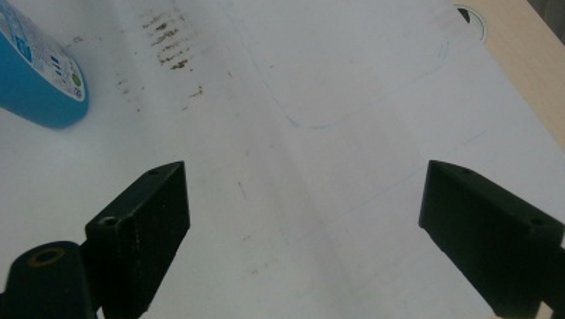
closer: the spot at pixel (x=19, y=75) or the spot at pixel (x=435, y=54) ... the spot at pixel (x=19, y=75)
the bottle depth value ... 7.9 inches
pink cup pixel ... not in this picture
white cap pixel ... not in frame
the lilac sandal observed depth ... not found
